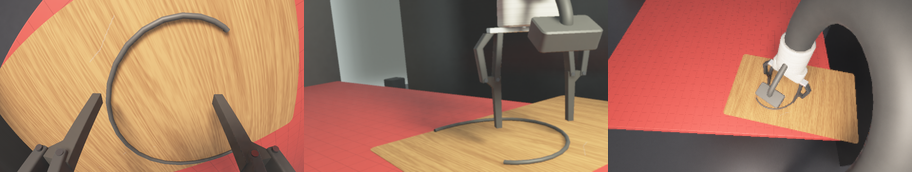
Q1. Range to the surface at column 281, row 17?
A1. about 4.4 inches

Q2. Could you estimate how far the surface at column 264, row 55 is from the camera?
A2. about 5.2 inches

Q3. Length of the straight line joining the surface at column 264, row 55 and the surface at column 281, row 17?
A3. about 1.8 inches

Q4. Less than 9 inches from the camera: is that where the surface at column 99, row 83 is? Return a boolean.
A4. true

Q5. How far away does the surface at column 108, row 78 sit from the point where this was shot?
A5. about 5.5 inches

